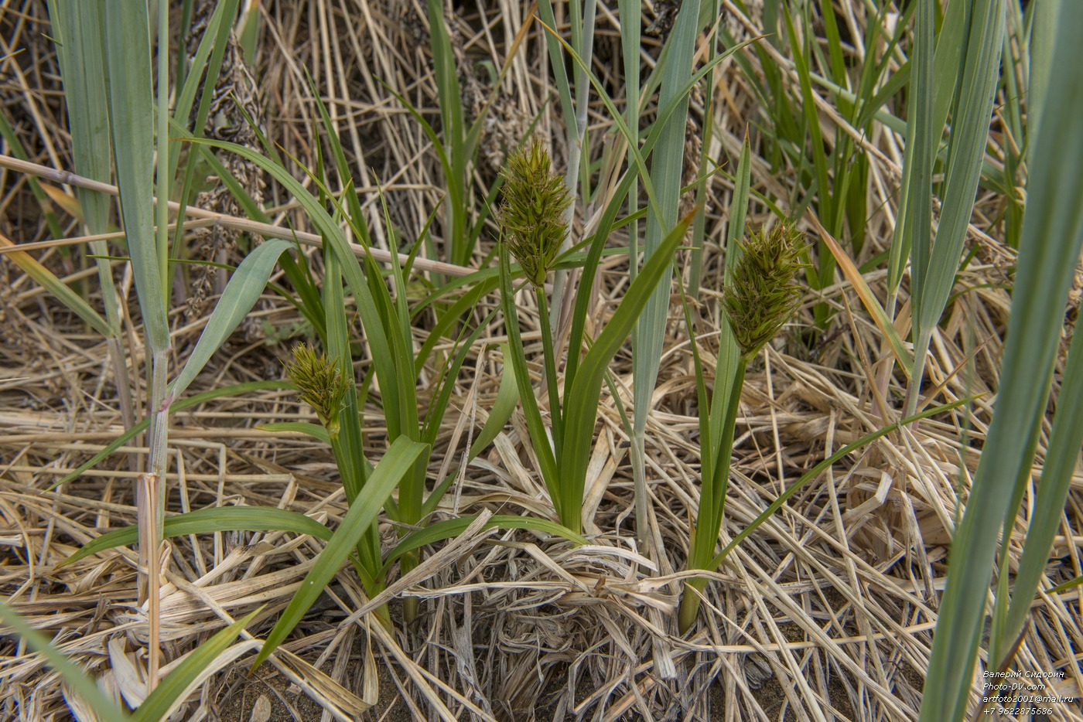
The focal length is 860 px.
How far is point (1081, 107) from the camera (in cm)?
22.1
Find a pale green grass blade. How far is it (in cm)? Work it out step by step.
Position in the image: (597, 373)
Edges: (562, 521), (690, 216)
Size in pixels = sqrt((690 - 562)^2 + (521 - 216)^2) = 331 px
Actual size: about 13.3 cm
Distance = focal length * actual size / size in pixels = 860 * 13.3 / 331 = 34.6 cm
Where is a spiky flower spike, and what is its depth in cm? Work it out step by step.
Position in the image: (533, 210)
Edges: (531, 138), (538, 287)
Size in pixels = sqrt((538 - 531)^2 + (287 - 138)^2) = 149 px
Actual size: about 5.4 cm
Distance = focal length * actual size / size in pixels = 860 * 5.4 / 149 = 31.2 cm
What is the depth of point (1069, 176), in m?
0.22
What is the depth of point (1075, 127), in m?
0.22
